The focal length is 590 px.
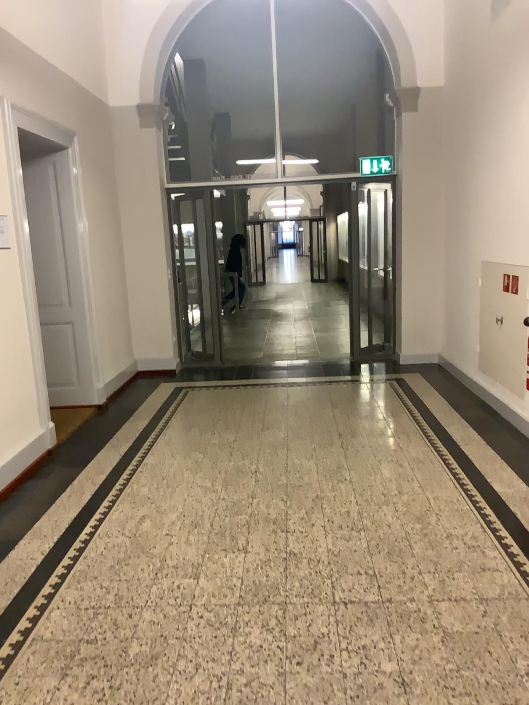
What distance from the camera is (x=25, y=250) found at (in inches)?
162

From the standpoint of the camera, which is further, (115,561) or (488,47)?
(488,47)

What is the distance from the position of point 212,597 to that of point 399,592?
2.62 ft

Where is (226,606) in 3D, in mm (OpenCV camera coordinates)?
(-157, 1095, 2463)

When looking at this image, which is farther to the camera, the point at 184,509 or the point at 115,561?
the point at 184,509

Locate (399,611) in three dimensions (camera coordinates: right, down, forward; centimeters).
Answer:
(55, 108, 237)

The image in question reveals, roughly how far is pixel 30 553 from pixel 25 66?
131 inches

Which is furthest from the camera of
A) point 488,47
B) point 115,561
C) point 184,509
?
point 488,47

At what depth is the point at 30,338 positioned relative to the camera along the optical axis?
4133 mm

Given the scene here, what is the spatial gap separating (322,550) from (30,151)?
3920mm

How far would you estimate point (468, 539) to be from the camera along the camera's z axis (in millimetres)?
2895

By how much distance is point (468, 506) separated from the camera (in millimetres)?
3238

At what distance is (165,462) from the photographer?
4.07 meters

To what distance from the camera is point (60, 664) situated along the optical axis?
217 centimetres

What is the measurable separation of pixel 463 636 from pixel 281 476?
5.55 feet

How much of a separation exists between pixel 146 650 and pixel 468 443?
2.75 meters

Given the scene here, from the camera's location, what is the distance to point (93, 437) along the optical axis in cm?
462

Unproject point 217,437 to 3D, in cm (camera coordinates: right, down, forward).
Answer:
(-35, 71, 449)

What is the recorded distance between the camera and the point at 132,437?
4.58 m

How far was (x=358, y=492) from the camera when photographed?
11.4ft

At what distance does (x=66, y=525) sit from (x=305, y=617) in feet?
5.03

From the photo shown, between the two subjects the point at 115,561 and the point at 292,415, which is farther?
the point at 292,415

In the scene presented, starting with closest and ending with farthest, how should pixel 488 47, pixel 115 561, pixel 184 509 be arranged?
pixel 115 561 < pixel 184 509 < pixel 488 47
